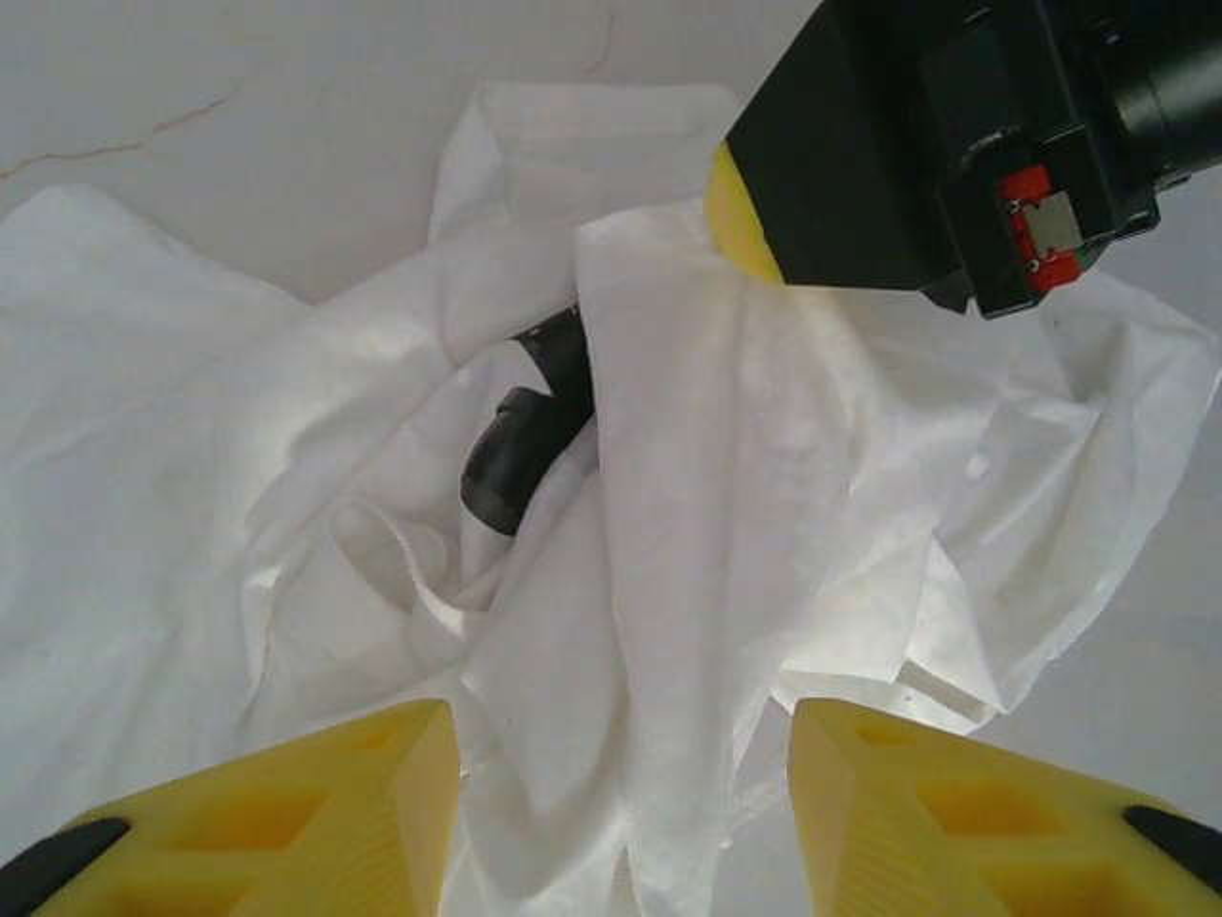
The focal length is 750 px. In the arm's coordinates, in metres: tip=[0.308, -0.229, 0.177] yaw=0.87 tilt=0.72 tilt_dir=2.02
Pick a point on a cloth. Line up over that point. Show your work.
Cloth: at (867, 497)
Going straight down, the gripper lands at: (482, 673)
Error right in the image ≈ 0.105 m
Error up in the image ≈ 0.047 m
Image right, in the arm's axes = (cos(yaw), sin(yaw)) = (cos(0.87), sin(0.87)) = (0.645, 0.764)
Image up, in the arm's axes = (-sin(yaw), cos(yaw)) = (-0.764, 0.645)
Move = error right × image right + error up × image up = 0.105 × (0.645, 0.764) + 0.047 × (-0.764, 0.645) = (0.032, 0.111) m
Target = tip + move = (0.308, -0.229) + (0.032, 0.111) = (0.340, -0.118) m
Distance to move = √(0.032² + 0.111²) = 0.116 m
Lined up before the move (within 0.02 m)? 0.116 ≥ 0.02, so no
